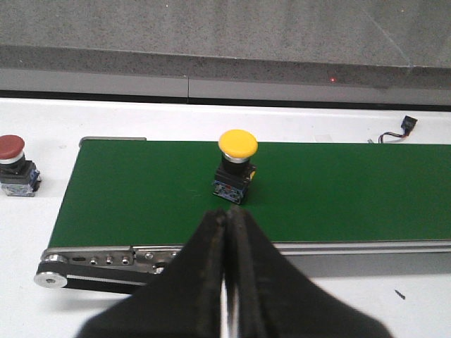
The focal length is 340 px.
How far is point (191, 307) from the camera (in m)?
0.062
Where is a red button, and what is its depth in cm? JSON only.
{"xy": [11, 144], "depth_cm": 40.1}
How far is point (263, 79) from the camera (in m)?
0.583
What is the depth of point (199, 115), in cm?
59.3
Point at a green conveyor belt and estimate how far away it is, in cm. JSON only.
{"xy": [137, 193], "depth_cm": 37.3}
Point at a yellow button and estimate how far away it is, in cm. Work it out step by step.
Position in the image: (238, 144)
Opposite edges: (218, 144), (257, 144)
Apparent size = 257 − 218 = 39 px
Real size ≈ 3.8 cm
Distance from the camera = focal length × real size ÷ apparent size = 340 × 3.8 ÷ 39 = 33.1 cm
